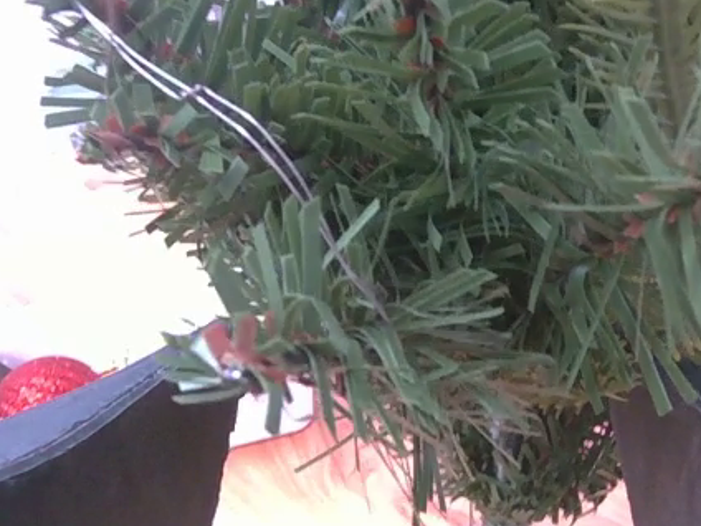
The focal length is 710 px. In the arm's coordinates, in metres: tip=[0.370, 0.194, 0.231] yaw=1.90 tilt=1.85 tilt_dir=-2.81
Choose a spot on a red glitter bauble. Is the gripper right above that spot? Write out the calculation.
Red glitter bauble: pixel (43, 377)
Spot straight below the gripper: below the image
Offset right in the image ≈ -0.218 m
Offset up in the image ≈ 0.157 m
Image right, in the arm's axes = (cos(yaw), sin(yaw)) = (cos(1.90), sin(1.90)) = (-0.323, 0.946)
Image up, in the arm's axes = (-sin(yaw), cos(yaw)) = (-0.946, -0.323)
Move = offset right × image right + offset up × image up = -0.218 × (-0.323, 0.946) + 0.157 × (-0.946, -0.323) = (-0.078, -0.257) m
Goal = tip + move = (0.370, 0.194) + (-0.078, -0.257) = (0.292, -0.063) m
Length of the move = √((-0.078)² + (-0.257)²) = 0.269 m
Lined up (within 0.02 m)? 0.269 ≥ 0.02, so no
